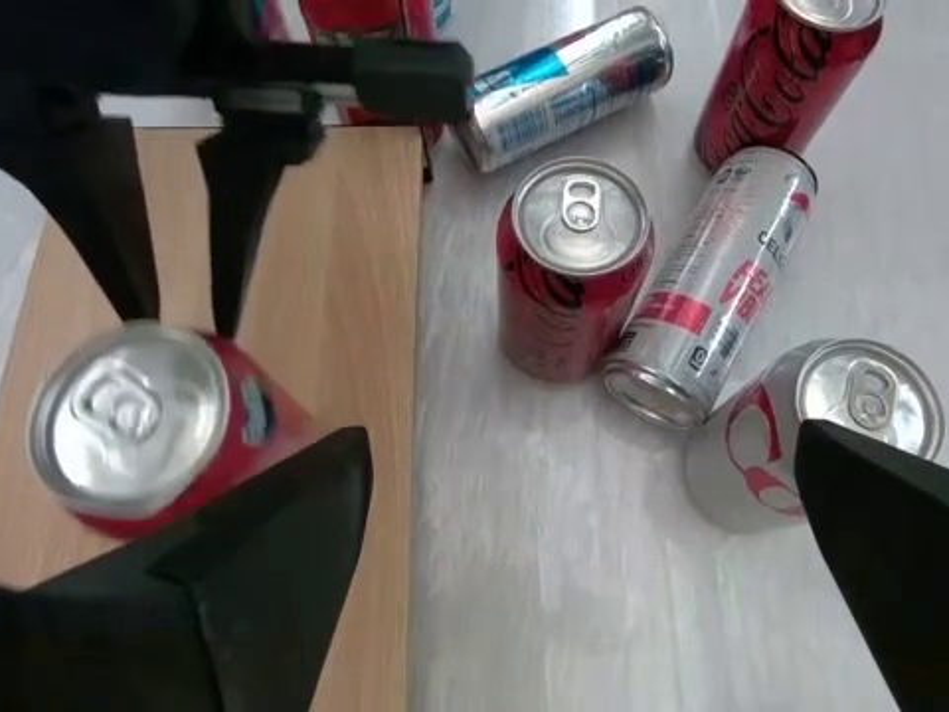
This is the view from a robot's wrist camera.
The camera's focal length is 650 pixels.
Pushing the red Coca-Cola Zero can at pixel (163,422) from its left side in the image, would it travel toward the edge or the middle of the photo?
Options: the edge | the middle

the middle

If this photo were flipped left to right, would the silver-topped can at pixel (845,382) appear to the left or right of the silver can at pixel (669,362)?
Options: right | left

left

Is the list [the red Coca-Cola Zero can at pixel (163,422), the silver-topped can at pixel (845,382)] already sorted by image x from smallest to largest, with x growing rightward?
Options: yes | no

yes

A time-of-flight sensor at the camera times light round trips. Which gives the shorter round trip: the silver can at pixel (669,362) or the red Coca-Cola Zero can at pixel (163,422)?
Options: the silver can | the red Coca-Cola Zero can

the red Coca-Cola Zero can

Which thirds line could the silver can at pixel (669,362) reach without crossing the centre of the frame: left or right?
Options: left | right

right

